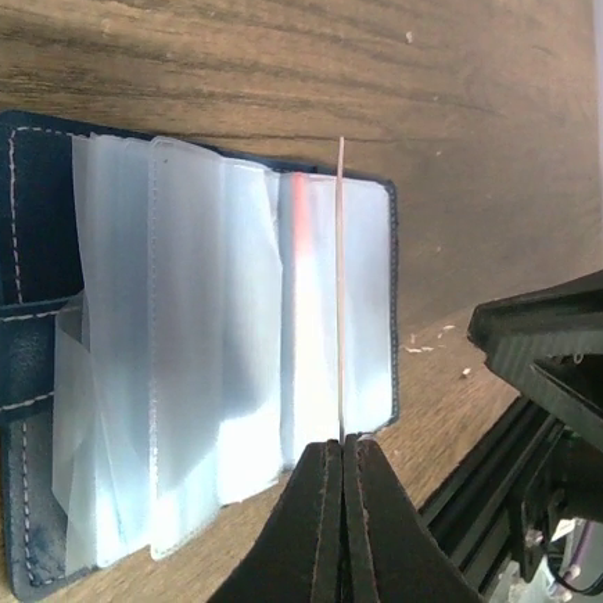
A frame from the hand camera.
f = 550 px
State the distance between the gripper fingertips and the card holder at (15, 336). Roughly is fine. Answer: About 66 millimetres.
